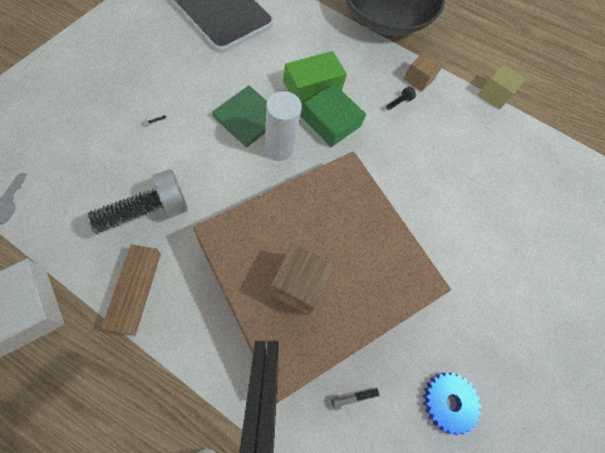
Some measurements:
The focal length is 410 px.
Along the line the hand is pointing, how far ahead of the fingertips does the gear lie? Give it in inches. Use a full sentence.
Answer: Only counting the approach direction, the gear is forward of the fingertip plane by 4.3 inches.
I want to touch the bolt at 353,398. How should I move, in my own frame? Give it in inches. Use a full sentence.
Answer: The move that takes the tool tip to the bolt at 353,398, in its own frame, is 2.0 inches right, 5.1 inches down and 4.2 inches forward.
Teleop question: on the wrist feed, do I drive up or down to aim at the cylinder? Use a full sentence.
Answer: In the camera picture, the jaws need to travel toward the cylinder by going up.
my fingertips and the cube at 300,279, less than 8 inches apart? Return a boolean.
Answer: True
In which lateral direction, left or right, does the box at 337,232 sit relative to the gripper? Use a full sentence.
Answer: The box at 337,232 lies to the gripper's right.
What's the distance between the gripper's fingertips and the point at 532,308? Give it in inches. Use a full sentence.
Answer: The distance separating the point at 532,308 from the fingertips is 11.2 inches.
